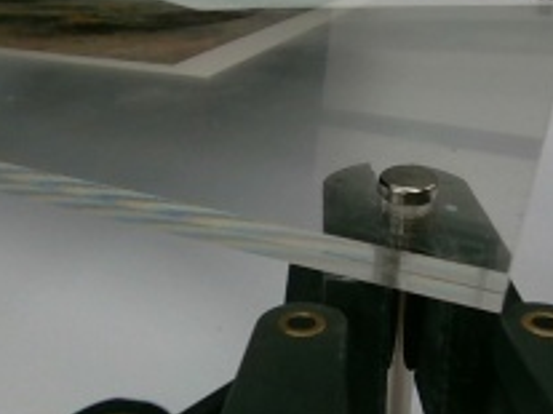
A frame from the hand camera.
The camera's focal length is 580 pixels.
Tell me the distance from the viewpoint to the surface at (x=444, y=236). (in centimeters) 8.3 cm.
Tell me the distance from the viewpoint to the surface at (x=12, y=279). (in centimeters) 20.4 cm.
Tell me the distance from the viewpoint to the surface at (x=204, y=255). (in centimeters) 19.4 cm.
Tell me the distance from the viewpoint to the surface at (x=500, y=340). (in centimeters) 7.0 cm.
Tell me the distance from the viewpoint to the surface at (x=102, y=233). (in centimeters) 21.0 cm.
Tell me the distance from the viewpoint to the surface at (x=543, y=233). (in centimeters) 17.0 cm.
